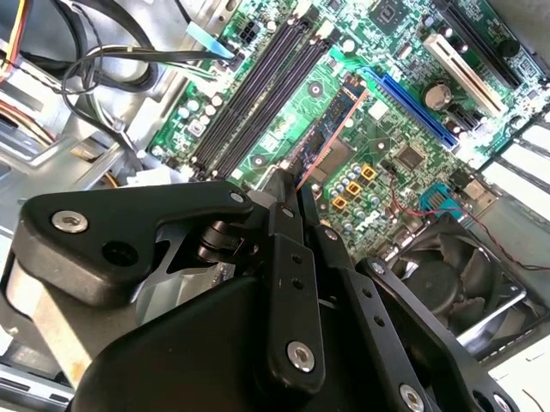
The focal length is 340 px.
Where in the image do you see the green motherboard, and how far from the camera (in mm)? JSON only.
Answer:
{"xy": [379, 119], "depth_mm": 282}

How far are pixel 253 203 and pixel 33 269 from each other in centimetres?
6.9

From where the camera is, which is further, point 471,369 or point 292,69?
point 292,69

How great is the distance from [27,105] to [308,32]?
0.197 m

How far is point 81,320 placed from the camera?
0.204 ft

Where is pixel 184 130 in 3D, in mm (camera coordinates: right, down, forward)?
(-73, -61, 277)

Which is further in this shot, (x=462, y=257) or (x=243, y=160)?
(x=243, y=160)

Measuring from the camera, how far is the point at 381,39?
25.2 cm

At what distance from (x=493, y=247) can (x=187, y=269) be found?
9.52 inches

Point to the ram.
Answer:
(332,127)

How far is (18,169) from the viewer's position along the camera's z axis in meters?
0.184

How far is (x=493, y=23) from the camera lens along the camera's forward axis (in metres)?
0.251

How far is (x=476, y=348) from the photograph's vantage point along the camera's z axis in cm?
21.3

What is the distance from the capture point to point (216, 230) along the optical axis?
0.102 metres

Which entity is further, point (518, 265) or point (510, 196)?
point (510, 196)

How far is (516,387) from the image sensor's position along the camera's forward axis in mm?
496

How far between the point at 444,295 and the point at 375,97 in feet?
0.521

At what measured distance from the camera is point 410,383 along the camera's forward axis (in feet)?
0.220

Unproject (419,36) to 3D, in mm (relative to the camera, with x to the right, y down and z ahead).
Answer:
(109, -127, 252)
